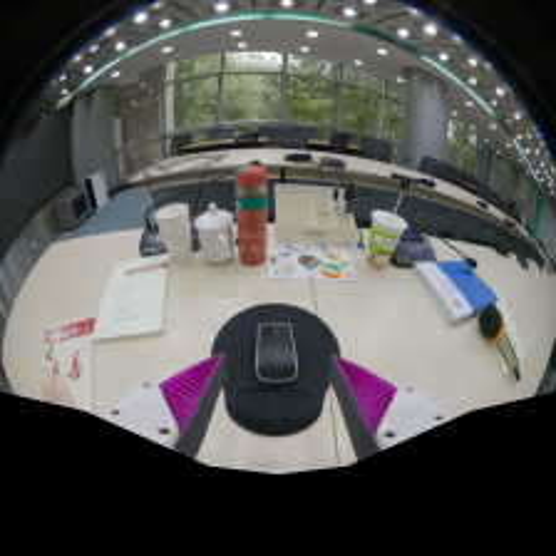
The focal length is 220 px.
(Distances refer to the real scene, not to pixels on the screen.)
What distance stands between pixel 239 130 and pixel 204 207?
325.3 centimetres

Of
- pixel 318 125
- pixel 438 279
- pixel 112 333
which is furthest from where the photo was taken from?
pixel 318 125

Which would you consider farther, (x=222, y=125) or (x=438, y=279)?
(x=222, y=125)

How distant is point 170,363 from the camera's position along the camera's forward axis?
1.018 ft

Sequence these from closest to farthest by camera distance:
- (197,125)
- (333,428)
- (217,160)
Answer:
(333,428)
(217,160)
(197,125)

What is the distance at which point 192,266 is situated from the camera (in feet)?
1.655

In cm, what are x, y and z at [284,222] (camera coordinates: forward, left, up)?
(57.4, -1.6, 14.9)

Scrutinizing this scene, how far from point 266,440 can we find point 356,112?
19.319 ft

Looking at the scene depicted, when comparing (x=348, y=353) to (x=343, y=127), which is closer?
(x=348, y=353)

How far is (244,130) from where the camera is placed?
13.273ft

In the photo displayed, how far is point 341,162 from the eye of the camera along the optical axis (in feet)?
4.731

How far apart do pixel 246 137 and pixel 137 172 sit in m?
3.687

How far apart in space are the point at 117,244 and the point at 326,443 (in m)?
0.796

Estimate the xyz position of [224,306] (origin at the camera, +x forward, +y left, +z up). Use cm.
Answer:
(41.5, 10.5, -5.7)

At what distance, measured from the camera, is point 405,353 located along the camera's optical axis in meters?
0.334

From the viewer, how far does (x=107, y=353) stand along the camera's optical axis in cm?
29.9

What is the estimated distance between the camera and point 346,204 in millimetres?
571

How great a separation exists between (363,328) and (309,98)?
17.504 feet

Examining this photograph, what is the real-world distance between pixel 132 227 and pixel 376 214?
287.3 centimetres

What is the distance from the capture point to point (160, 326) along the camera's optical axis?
0.352m

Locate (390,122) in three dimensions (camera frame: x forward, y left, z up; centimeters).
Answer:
(389.9, -289.7, 397.3)

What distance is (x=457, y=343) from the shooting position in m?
0.335

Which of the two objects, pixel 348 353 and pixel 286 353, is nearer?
pixel 286 353
